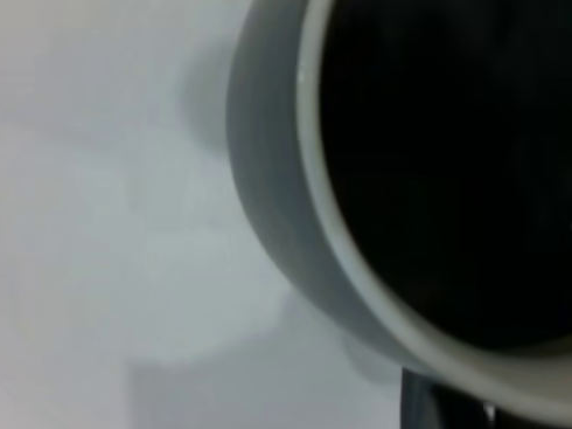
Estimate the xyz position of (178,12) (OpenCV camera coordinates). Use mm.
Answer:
(-28, -52, 184)

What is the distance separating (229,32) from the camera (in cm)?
18.6

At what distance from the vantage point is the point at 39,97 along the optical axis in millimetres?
183

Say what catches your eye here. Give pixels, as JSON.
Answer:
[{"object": "coffee", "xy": [469, 140]}]

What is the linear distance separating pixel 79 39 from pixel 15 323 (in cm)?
7.7

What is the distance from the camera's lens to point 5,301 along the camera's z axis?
186 millimetres

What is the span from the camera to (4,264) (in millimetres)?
185

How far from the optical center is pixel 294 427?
0.647 ft

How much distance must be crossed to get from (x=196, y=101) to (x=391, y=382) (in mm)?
94

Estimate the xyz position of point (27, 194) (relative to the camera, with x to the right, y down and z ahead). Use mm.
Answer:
(-68, -5, 185)

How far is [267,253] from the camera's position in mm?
195

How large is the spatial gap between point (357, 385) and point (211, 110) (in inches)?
3.37

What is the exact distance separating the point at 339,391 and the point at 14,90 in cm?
11.8

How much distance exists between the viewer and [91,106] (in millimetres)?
184

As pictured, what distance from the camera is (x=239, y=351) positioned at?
0.194m
